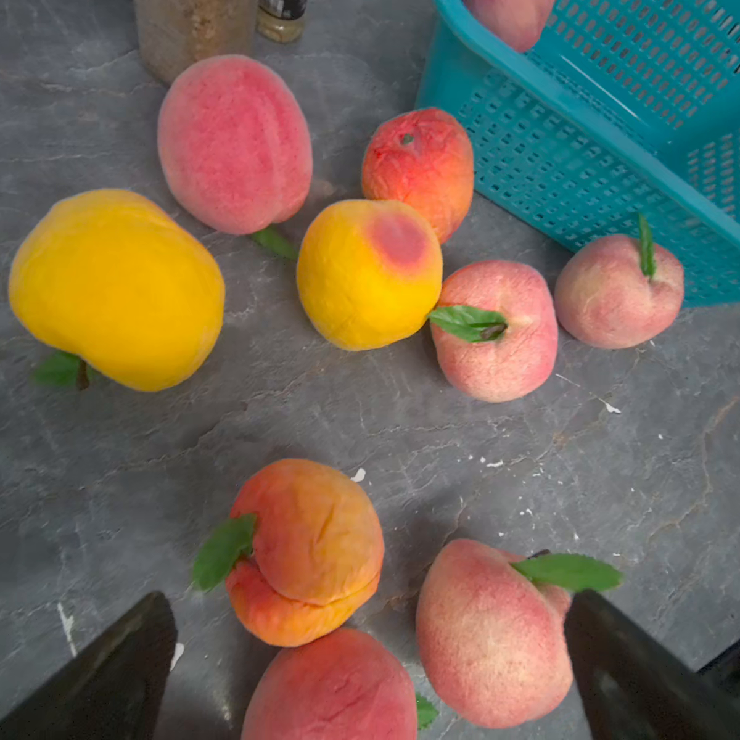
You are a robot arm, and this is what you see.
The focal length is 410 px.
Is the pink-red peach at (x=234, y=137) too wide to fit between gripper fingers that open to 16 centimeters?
no
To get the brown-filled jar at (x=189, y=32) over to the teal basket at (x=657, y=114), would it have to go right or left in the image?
right
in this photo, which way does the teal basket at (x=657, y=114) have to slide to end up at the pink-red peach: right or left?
left
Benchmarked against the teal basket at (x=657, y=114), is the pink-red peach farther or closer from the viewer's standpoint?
closer
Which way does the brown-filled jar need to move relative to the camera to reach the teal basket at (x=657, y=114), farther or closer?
farther
